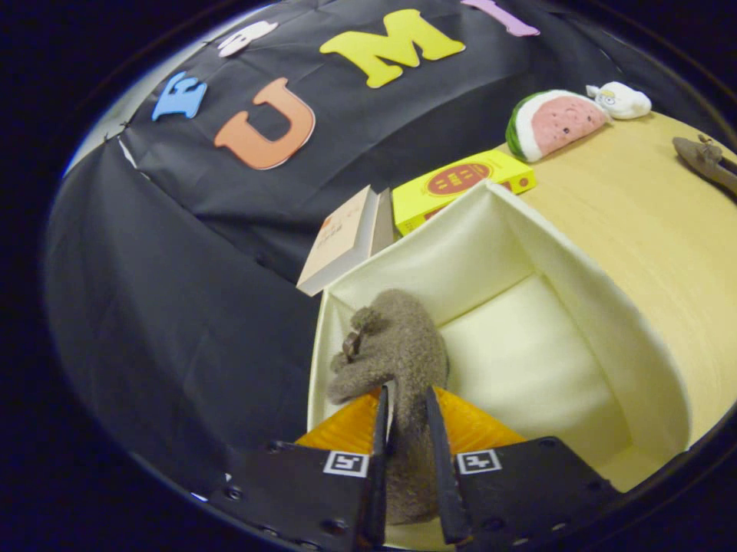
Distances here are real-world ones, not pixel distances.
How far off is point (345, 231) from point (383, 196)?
0.155m

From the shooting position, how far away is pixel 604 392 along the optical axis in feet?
0.375

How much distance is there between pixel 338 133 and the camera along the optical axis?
2.020 feet

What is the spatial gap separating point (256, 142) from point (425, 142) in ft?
1.766

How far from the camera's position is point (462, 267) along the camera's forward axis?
0.730 ft

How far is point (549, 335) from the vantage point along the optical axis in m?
0.197

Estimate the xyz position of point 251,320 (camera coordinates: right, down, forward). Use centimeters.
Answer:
(-43.0, 17.6, 80.9)

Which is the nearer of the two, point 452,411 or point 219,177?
point 452,411

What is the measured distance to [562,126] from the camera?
0.282 metres

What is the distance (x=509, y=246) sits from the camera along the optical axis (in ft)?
0.667

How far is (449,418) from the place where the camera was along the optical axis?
9.6cm

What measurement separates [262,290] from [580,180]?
3.294 ft

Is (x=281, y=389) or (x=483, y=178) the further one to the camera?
(x=281, y=389)

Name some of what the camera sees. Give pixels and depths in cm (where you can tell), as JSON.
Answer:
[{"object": "yellow table", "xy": [651, 222]}, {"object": "fuzzy grey-brown shoe", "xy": [394, 349]}, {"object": "open cream storage box", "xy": [589, 307]}, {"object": "yellow carton", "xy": [455, 184], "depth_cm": 40.2}, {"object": "small white plush", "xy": [620, 100]}, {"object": "tan book", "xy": [339, 241], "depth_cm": 46.5}]

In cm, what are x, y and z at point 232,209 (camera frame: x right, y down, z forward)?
(-51.0, -27.2, 77.2)

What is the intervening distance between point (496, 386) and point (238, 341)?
0.807m

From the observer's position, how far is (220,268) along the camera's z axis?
0.785m

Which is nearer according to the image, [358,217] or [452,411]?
[452,411]
